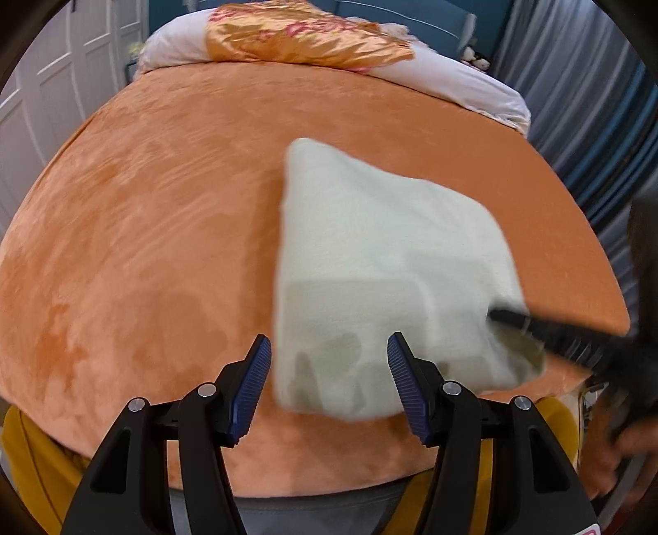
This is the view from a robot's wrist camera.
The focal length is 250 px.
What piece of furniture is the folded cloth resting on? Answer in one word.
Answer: Bed
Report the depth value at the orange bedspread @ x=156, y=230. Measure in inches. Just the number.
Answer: 9.1
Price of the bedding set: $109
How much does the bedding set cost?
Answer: The bedding set costs $109.
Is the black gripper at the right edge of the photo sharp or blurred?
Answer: It looks blurred.
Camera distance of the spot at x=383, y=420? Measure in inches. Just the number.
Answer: 7.2
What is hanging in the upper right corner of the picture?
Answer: Grey and blue curtains
